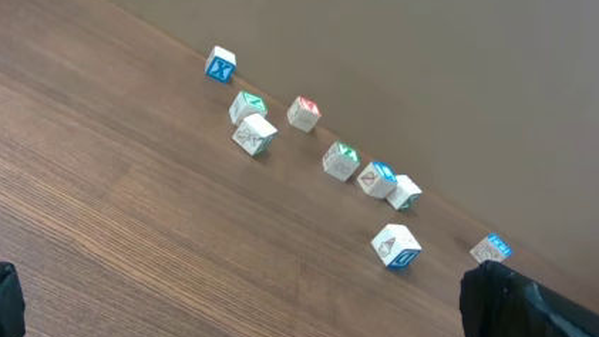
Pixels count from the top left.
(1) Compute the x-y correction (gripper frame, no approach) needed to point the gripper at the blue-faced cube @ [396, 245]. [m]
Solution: right 0.141; down 0.230
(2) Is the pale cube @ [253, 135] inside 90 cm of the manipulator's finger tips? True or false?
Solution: true
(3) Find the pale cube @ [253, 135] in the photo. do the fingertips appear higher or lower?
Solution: lower
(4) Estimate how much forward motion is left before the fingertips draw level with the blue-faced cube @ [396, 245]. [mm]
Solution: 278
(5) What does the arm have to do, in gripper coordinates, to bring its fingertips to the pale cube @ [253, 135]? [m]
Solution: right 0.003; down 0.149; forward 0.351
